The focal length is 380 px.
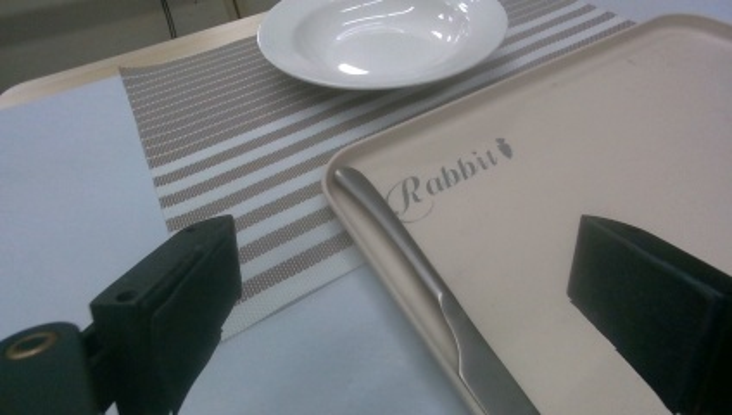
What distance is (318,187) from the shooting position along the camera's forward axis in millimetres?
244

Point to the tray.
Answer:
(605, 147)

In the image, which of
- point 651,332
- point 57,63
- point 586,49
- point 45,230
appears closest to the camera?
point 651,332

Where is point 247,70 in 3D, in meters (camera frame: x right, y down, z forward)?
(-0.109, -0.127, 0.344)

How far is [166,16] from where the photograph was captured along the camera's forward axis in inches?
44.83

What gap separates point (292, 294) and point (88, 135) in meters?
0.23

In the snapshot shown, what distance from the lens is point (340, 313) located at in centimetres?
19.0

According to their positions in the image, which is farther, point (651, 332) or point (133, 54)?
point (133, 54)

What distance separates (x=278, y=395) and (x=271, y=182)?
13.2 centimetres

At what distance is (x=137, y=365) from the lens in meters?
0.06

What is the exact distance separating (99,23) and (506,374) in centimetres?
136.7

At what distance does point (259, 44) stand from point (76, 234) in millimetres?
191

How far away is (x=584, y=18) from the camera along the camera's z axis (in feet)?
1.21

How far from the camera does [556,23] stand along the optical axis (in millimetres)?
364

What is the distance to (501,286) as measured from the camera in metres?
0.19

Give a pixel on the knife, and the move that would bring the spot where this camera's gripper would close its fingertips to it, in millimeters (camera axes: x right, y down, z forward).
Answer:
(432, 289), offset (24, 34, 77)

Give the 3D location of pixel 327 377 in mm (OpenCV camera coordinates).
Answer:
(-18, 78, 172)

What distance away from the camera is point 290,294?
196 millimetres
